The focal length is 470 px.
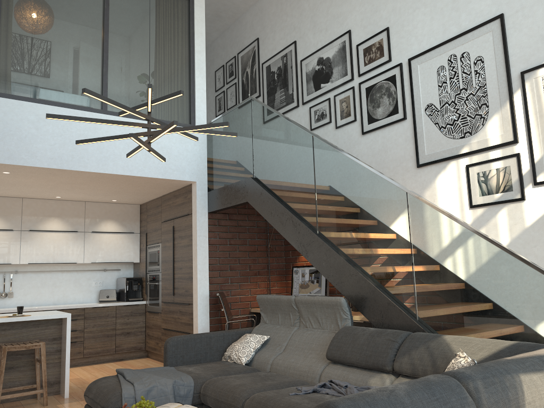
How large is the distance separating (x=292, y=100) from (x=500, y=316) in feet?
14.8

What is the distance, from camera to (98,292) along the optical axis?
24.5 feet

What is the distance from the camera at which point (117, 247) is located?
7425 millimetres

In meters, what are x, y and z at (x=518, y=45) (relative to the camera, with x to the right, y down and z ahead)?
(2.13, -1.37, 4.08)

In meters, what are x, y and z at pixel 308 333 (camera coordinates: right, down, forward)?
(0.32, 1.11, 4.03)

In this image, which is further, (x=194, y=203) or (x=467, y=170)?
(x=194, y=203)

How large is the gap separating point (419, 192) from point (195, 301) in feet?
9.82

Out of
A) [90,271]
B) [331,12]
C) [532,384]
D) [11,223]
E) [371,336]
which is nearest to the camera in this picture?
[532,384]

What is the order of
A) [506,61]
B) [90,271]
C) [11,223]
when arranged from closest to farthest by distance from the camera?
[506,61]
[11,223]
[90,271]

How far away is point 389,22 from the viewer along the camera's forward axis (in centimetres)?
532

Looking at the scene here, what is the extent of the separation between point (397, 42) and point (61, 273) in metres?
5.77

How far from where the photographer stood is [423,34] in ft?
16.1

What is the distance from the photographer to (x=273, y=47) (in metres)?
7.21

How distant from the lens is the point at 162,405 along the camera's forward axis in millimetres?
3386

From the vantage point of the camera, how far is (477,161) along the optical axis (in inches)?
170

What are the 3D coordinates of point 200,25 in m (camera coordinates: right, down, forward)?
(-0.98, -2.43, 6.43)

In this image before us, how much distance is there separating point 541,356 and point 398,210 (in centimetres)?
156

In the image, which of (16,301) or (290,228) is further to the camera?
(16,301)

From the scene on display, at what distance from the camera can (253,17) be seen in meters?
7.77

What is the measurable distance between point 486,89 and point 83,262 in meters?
5.89

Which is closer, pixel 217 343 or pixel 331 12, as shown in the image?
pixel 217 343

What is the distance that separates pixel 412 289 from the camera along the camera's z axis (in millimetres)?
3440

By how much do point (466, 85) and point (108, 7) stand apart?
423 centimetres
